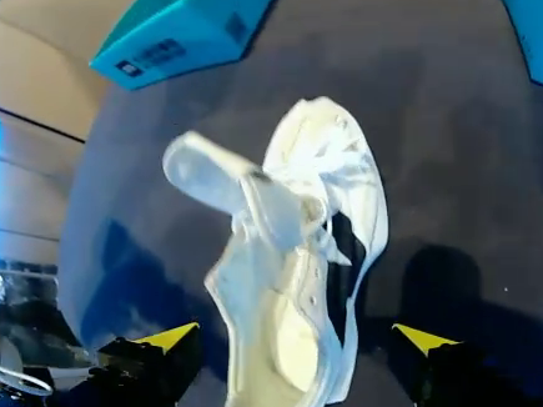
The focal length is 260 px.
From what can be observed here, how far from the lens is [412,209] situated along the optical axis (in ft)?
0.704

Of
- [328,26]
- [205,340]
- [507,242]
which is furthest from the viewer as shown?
[328,26]

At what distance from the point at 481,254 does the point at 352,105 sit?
7.89 inches

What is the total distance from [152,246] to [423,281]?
1.183ft

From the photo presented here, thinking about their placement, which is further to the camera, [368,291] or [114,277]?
[114,277]

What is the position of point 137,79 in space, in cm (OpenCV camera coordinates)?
(-30.1, -28.3, 48.8)

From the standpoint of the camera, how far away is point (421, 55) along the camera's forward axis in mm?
240

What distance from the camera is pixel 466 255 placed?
0.181 m

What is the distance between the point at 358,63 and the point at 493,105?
165 mm

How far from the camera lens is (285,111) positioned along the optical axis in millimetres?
306

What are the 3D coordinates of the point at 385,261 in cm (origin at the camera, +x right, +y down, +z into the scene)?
(10.2, 5.1, 21.6)

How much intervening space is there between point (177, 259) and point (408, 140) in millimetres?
315

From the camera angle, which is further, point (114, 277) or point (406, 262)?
point (114, 277)

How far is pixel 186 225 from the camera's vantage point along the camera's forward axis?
0.342m

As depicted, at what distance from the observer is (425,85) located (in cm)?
23.1

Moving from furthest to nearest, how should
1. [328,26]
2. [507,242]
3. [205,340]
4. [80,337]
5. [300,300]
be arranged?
[80,337], [328,26], [205,340], [507,242], [300,300]

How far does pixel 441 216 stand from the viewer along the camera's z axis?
20.0 centimetres

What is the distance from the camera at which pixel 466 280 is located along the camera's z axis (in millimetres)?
175

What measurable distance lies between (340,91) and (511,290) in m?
0.273

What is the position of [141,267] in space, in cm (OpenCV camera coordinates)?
(-21.0, 9.7, 37.6)

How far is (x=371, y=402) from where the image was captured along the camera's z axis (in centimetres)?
18.4

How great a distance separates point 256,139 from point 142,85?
39.8 centimetres
